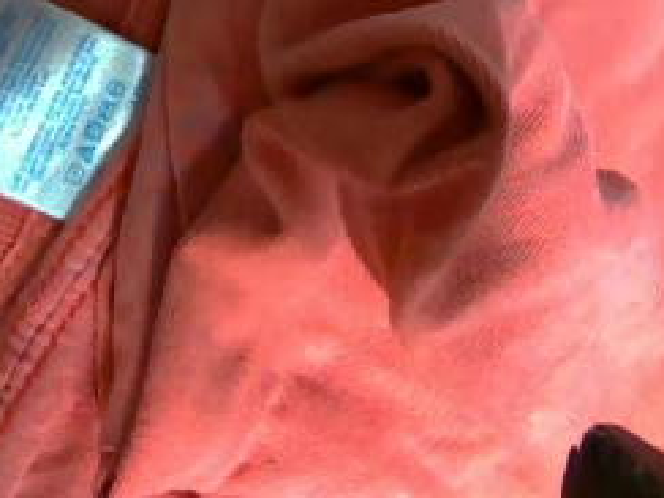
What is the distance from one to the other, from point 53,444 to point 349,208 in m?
0.063

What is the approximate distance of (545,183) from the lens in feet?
0.477

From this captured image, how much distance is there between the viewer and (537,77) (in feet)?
0.467

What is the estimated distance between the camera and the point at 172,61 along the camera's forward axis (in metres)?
0.141

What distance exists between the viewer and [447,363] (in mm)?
153

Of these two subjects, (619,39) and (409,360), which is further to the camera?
(619,39)

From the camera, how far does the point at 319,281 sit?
5.72 inches

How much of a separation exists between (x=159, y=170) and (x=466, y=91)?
5.1 centimetres

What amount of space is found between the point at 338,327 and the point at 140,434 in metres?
0.037

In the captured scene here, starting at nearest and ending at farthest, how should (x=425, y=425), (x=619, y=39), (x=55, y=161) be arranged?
(x=55, y=161), (x=425, y=425), (x=619, y=39)

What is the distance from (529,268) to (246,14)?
62 millimetres

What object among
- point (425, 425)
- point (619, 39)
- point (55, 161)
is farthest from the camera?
point (619, 39)

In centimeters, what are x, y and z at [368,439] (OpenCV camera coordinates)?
(0.6, 3.3, 15.9)

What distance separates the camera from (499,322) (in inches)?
5.89

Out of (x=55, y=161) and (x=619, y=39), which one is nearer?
(x=55, y=161)

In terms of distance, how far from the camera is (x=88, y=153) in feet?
0.461

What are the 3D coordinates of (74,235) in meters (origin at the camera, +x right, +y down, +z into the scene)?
(-0.042, -0.002, 0.143)

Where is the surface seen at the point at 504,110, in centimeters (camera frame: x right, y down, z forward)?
(2.6, -2.2, 13.9)

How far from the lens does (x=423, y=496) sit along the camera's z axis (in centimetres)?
16.6

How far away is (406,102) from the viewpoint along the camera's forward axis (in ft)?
0.464

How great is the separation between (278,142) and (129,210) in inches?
1.07

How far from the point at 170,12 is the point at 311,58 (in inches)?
0.97
